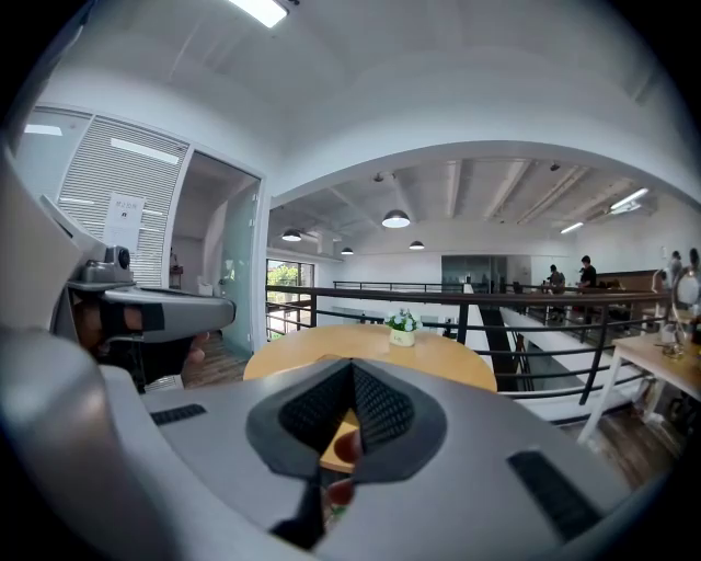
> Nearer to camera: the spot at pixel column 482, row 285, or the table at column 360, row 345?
the table at column 360, row 345
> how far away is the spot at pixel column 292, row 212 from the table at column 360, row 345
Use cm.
approximately 501.3 cm
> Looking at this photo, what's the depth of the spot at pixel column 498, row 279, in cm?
approximately 416.6 cm
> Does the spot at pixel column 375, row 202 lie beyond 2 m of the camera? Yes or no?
yes
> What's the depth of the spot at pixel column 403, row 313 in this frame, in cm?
approximately 75.4 cm
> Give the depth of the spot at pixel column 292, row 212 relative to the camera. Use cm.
approximately 476.8 cm
